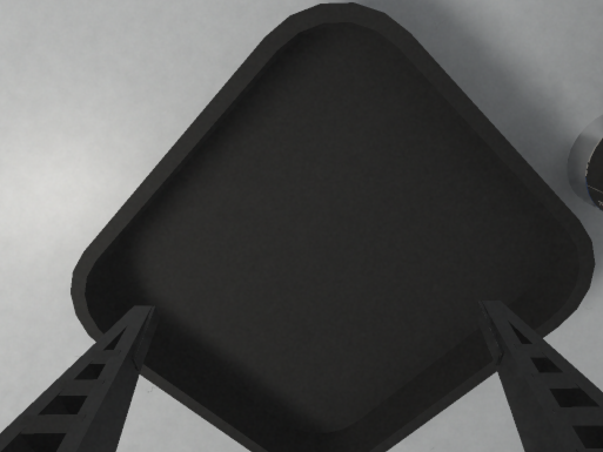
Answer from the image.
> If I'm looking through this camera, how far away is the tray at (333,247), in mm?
212 mm.
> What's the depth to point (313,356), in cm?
24 cm.
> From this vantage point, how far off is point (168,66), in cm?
19 cm.
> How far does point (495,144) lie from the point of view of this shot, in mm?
165 mm.
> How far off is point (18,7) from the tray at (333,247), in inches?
7 in.
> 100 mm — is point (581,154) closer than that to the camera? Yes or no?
No.
